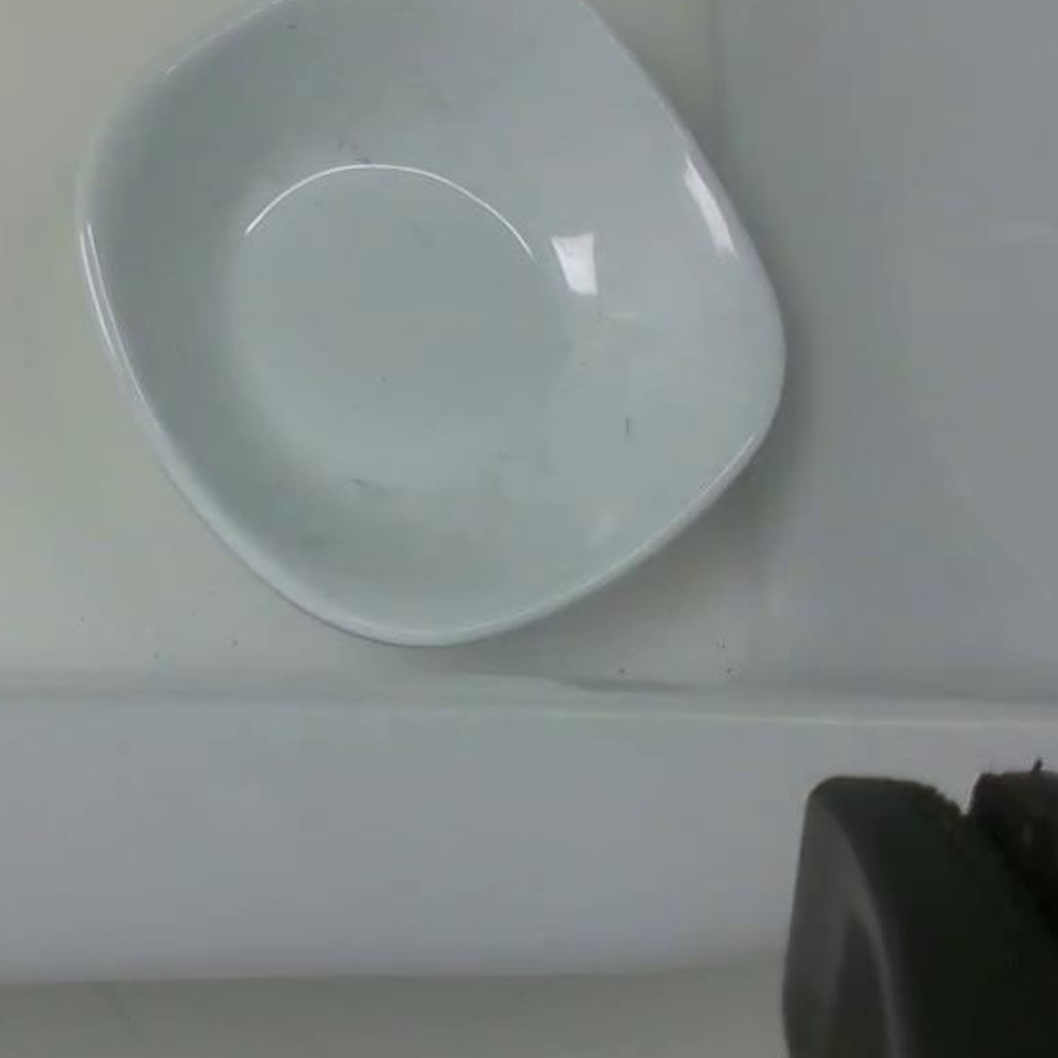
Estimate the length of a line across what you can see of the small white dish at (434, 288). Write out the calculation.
True span ~ 13.6 cm
Edges: (264, 8), (589, 590)
Apparent span = sqrt((589 - 264)**2 + (590 - 8)**2) = 667 px
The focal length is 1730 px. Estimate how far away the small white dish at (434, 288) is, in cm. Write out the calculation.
Distance = focal length * true span / apparent span = 1730 * 13.6 / 667 = 35.3 cm
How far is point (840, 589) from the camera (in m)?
0.34
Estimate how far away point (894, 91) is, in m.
0.32
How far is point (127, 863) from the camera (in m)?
0.17
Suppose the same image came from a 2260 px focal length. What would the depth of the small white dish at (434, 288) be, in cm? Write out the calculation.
Distance = focal length * true span / apparent span = 2260 * 13.6 / 667 = 46.1 cm
